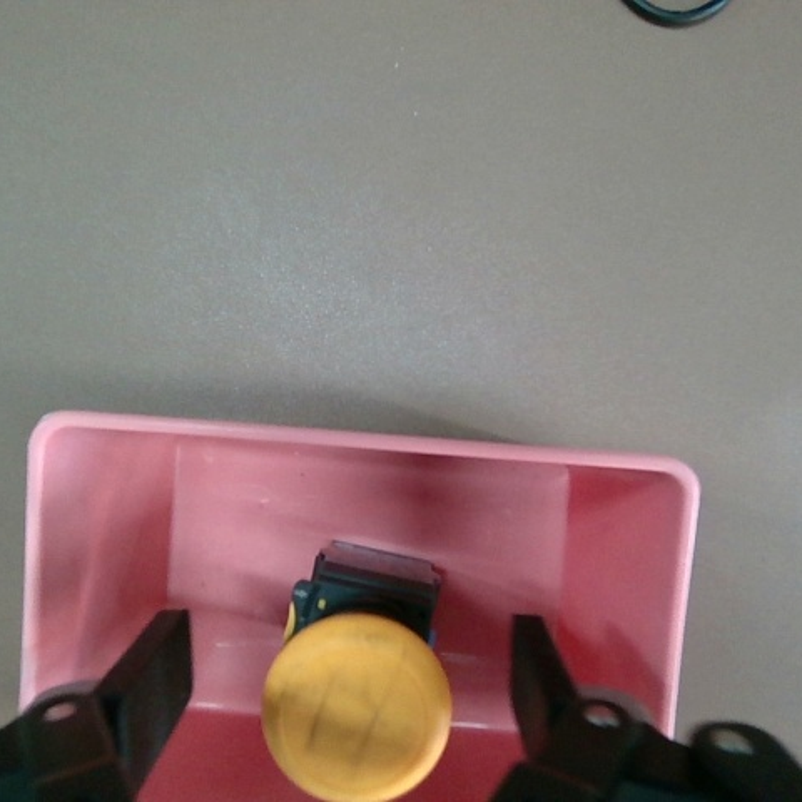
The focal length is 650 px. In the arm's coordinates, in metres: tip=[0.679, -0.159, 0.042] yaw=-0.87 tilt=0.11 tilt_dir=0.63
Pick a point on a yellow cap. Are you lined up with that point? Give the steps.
Yellow cap: pixel (355, 717)
Going straight down, the gripper lands at: (356, 638)
Offset right in the picture ≈ 0.002 m
Offset up in the picture ≈ -0.001 m
Picture right, in the arm's axes = (cos(yaw), sin(yaw)) = (cos(-0.87), sin(-0.87)) = (0.645, -0.764)
Picture up, in the arm's axes = (-sin(yaw), cos(yaw)) = (0.764, 0.645)
Move = offset right × picture right + offset up × picture up = 0.002 × (0.645, -0.764) + (-0.001) × (0.764, 0.645) = (0.001, -0.002) m
New position = tip + move = (0.679, -0.159) + (0.001, -0.002) = (0.680, -0.161) m
Length of the move = √(0.001² + (-0.002)²) = 0.002 m
Lined up (within 0.02 m)? 0.002 < 0.02, so yes
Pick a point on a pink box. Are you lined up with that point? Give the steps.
Pink box: pixel (154, 513)
Going straight down, the gripper lands at: (356, 638)
Offset right in the picture ≈ -0.061 m
Offset up in the picture ≈ 0.028 m
Picture right, in the arm's axes = (cos(yaw), sin(yaw)) = (cos(-0.87), sin(-0.87)) = (0.645, -0.764)
Picture up, in the arm's axes = (-sin(yaw), cos(yaw)) = (0.764, 0.645)
Move = offset right × picture right + offset up × picture up = -0.061 × (0.645, -0.764) + 0.028 × (0.764, 0.645) = (-0.018, 0.065) m
New position = tip + move = (0.679, -0.159) + (-0.018, 0.065) = (0.661, -0.094) m
Length of the move = √((-0.018)² + 0.065²) = 0.067 m
Lined up (within 0.02 m)? 0.067 ≥ 0.02, so no
